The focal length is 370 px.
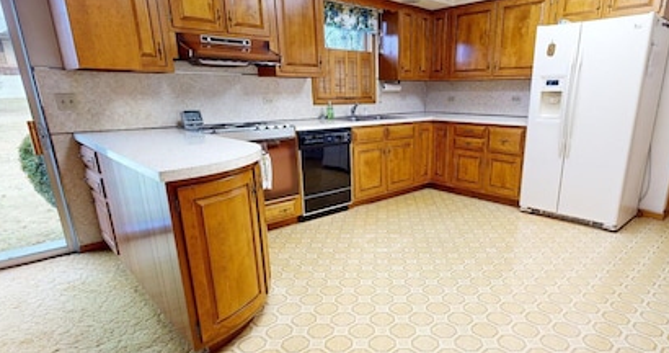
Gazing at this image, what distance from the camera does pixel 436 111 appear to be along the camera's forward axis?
5.17 m

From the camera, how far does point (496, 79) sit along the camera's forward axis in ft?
14.1

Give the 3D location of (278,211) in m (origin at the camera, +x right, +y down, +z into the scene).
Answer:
(-0.48, 0.33, 3.47)

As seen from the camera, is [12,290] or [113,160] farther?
[12,290]

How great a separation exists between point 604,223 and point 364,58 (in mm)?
3096

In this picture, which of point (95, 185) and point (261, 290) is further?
point (95, 185)

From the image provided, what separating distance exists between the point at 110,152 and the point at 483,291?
2279 mm

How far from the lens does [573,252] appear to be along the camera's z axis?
104 inches

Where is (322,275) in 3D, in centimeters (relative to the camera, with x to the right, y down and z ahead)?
(-6, 69, 258)

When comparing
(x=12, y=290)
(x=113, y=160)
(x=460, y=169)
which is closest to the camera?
(x=113, y=160)

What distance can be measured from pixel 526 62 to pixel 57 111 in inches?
165

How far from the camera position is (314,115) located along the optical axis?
13.8 ft

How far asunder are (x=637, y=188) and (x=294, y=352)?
3475mm

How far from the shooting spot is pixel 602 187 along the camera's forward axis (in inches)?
117

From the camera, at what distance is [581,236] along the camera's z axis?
9.59 feet

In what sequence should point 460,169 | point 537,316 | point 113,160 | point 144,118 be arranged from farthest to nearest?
point 460,169 → point 144,118 → point 113,160 → point 537,316

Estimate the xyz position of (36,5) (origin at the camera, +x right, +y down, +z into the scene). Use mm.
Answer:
(-1988, -1155, 2915)

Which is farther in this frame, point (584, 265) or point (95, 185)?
point (95, 185)

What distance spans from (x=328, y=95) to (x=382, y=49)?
998mm

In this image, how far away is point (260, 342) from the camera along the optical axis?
1940 mm

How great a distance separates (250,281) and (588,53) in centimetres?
319

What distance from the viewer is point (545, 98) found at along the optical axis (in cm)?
331

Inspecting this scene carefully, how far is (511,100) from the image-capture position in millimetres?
4334
